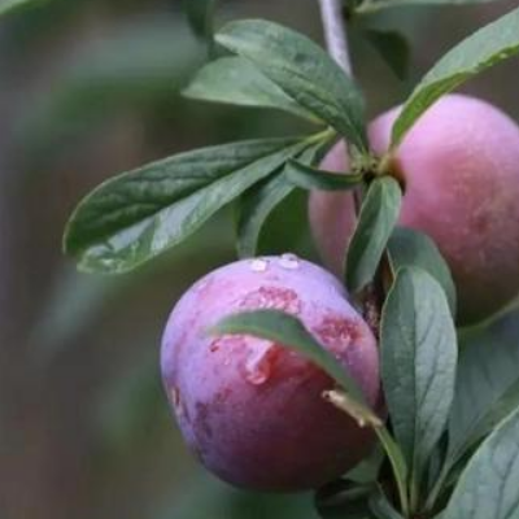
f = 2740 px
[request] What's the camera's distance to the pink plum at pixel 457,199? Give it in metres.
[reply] around 0.525 m
